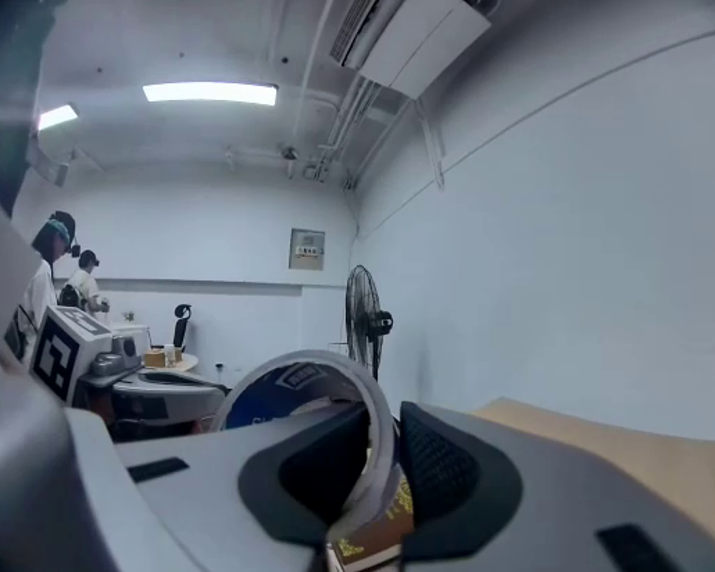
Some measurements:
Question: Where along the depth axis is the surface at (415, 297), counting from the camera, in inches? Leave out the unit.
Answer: 63.1

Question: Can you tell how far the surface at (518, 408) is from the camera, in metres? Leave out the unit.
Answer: 0.573

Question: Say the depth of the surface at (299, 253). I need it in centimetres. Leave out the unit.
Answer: 272.3

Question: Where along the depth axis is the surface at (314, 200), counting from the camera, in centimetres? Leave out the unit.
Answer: 283.5

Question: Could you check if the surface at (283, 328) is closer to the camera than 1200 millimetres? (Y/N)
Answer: N

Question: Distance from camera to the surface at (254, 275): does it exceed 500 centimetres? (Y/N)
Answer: N

